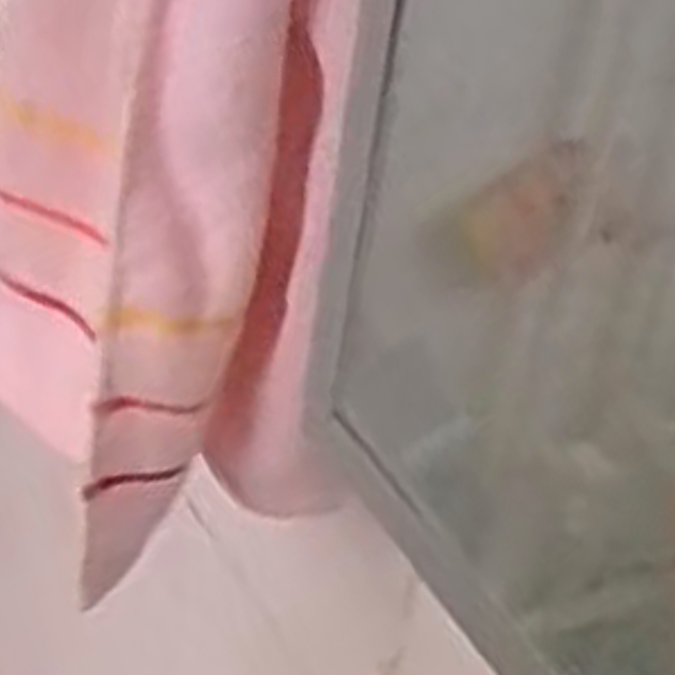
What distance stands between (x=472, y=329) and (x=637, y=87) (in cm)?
31.2

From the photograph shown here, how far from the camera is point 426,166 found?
143.4 cm

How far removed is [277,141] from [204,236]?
0.039 metres

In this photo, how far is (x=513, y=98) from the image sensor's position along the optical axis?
141.6cm

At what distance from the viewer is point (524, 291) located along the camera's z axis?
1.600 m

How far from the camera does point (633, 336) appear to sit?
1.678 m

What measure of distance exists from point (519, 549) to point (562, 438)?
0.149 metres

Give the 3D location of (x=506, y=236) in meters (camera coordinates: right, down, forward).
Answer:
(0.161, -0.097, 1.536)

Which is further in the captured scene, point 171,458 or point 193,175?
point 171,458

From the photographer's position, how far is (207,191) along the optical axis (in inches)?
19.74

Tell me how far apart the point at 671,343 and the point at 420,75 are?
19.09 inches

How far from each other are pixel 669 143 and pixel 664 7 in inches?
5.86

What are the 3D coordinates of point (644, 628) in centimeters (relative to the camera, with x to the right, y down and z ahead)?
(33.2, 31.3, 179.1)

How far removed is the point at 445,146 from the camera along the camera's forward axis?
4.677 feet

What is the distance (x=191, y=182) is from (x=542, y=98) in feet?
3.159

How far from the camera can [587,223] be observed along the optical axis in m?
1.553

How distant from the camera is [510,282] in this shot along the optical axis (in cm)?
158.7

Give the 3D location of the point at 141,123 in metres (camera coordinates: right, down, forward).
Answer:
(-0.061, -0.067, 0.495)

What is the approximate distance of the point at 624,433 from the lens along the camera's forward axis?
1.528 meters
